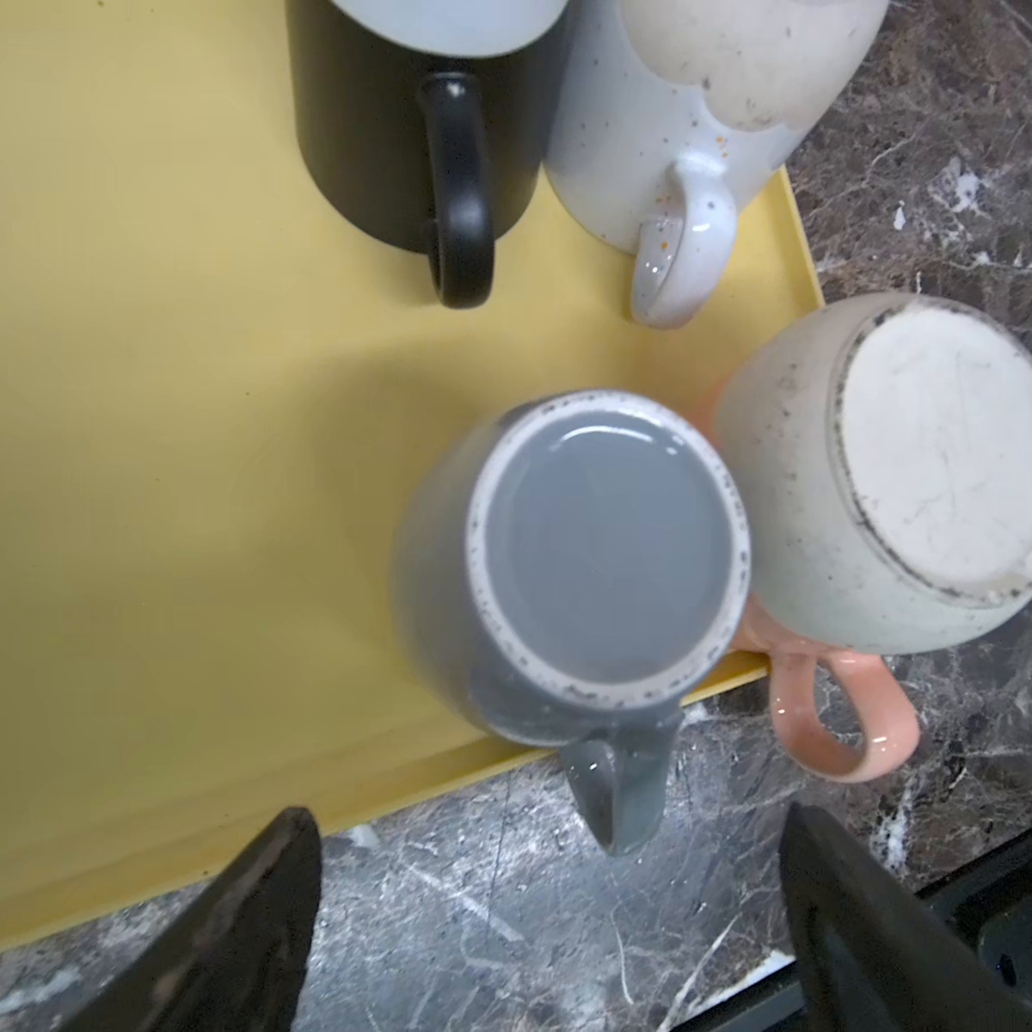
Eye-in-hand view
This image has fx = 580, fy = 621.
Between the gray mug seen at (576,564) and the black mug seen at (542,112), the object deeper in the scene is the black mug.
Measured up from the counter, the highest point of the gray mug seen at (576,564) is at 0.11m.
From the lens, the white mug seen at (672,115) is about 0.17m away.
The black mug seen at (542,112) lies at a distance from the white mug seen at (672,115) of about 0.04m.
